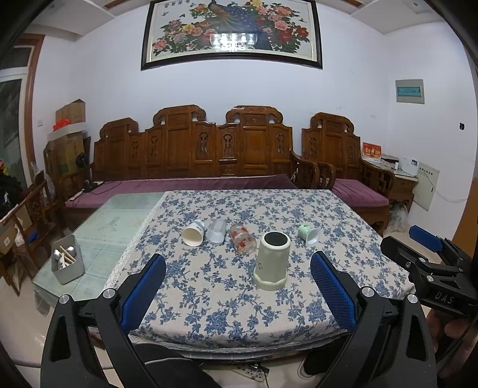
- A lid slides in horizontally and hides the white paper cup at (193, 236) only after hiding the tall pale green cup at (272, 260). From which side of the image does it enter: right or left?
[A] left [B] right
- B
- If a robot used the small green-white cup at (309, 234)'s position as its estimate of where the white paper cup at (193, 236) is, which way would that estimate be off in the image, right or left?
[A] left [B] right
- B
- If the two were slid sideways, each keeping its distance from the camera, until they overlapped in the picture, which of the tall pale green cup at (272, 260) or the small green-white cup at (309, 234) would be on top?
[A] the small green-white cup [B] the tall pale green cup
- B
- With +z pointing forward from the camera, does the white paper cup at (193, 236) have the lesser z coordinate compared with the tall pale green cup at (272, 260)?
[A] yes [B] no
- B
